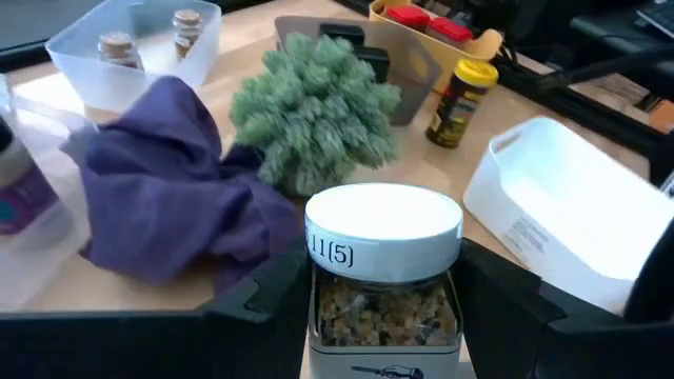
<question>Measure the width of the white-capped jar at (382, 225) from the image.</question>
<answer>34 millimetres</answer>
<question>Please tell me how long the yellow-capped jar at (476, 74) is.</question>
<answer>116 millimetres</answer>
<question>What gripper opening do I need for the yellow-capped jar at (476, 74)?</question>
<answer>45 millimetres</answer>
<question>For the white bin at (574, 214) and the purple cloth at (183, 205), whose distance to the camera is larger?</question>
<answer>the white bin</answer>
